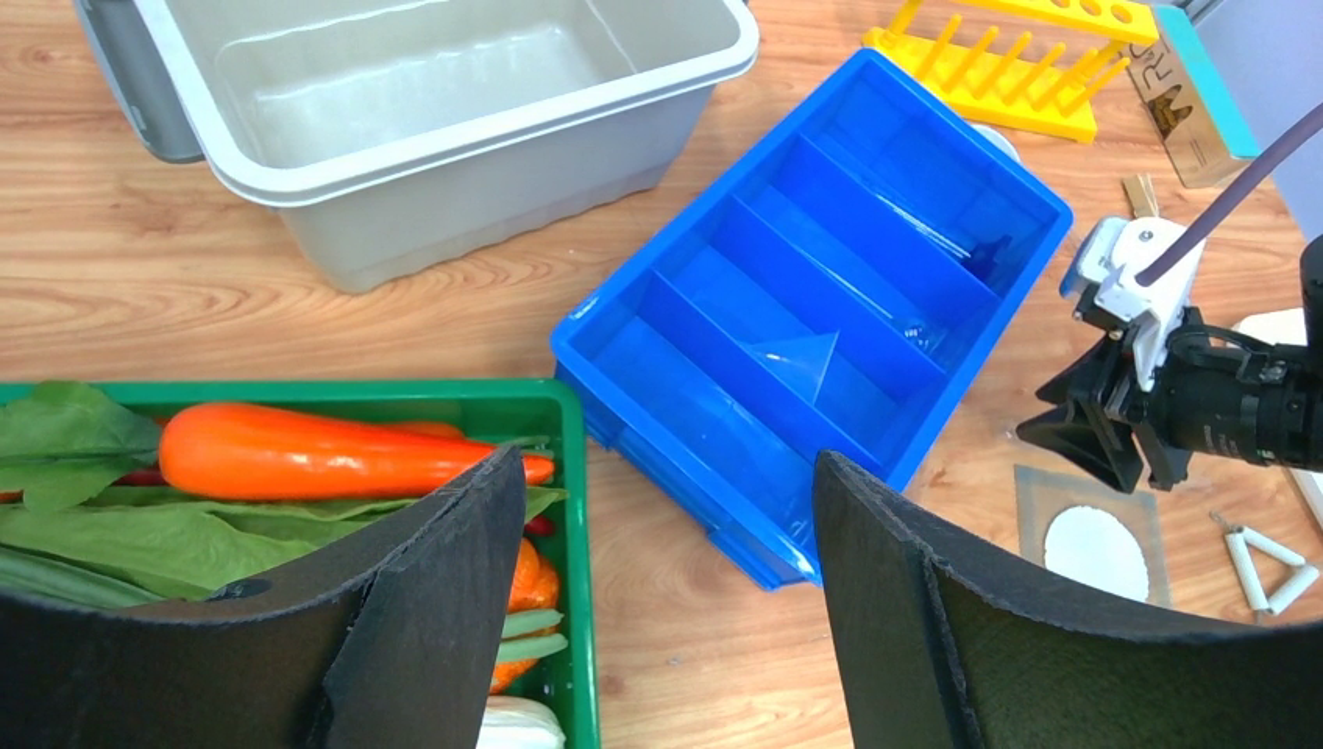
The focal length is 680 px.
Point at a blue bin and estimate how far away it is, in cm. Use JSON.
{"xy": [787, 334], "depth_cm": 48.1}
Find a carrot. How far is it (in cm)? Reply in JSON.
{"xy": [245, 451], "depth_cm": 30.1}
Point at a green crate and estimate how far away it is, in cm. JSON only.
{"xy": [503, 409], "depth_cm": 37.1}
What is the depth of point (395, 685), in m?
0.078
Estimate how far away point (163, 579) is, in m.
0.294
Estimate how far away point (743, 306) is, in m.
0.480
